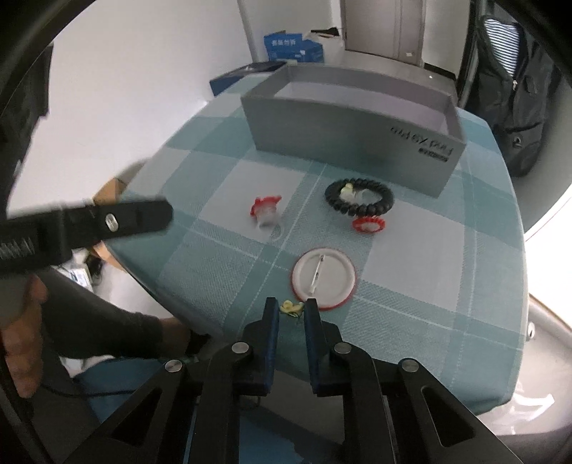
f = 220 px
Which is closer to the camera if you compare point (366, 311) and point (294, 244)?
Answer: point (366, 311)
Figure out whether point (460, 278) or point (471, 179) is nearer the camera.
Answer: point (460, 278)
So how far is point (294, 244) from point (339, 303) in cm? Just the number.
Answer: 5.3
Point (448, 280) is how far from point (460, 278) in cm? Just the number.
Answer: 1.2
For this image, determine the depth of point (339, 303). (in cm) Just the number.
Answer: 13.1
If I'm looking through this camera, how far away is point (448, 280) in cm? Just the number.
Answer: 12.7
Estimate the distance from the camera to point (297, 263). (in cm) Just the number.
Answer: 14.6
